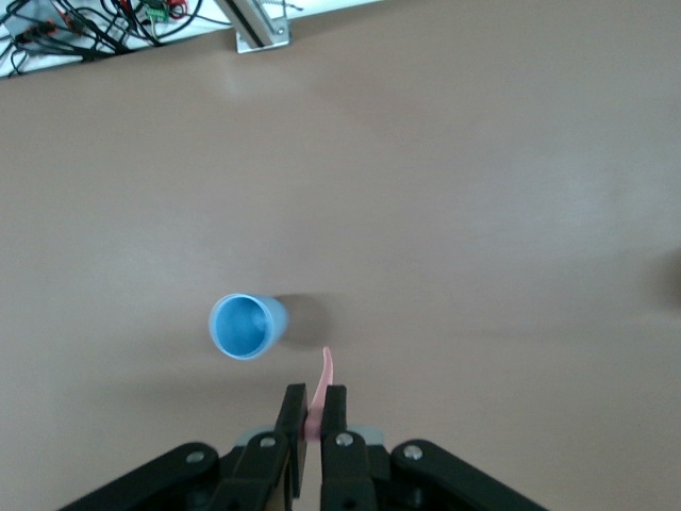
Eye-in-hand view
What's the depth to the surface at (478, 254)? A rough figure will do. approximately 0.55 metres
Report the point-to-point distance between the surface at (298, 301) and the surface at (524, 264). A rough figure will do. approximately 0.31 metres
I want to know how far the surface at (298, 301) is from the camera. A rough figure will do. approximately 0.59 metres
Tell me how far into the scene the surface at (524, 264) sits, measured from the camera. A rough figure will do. approximately 0.54 metres
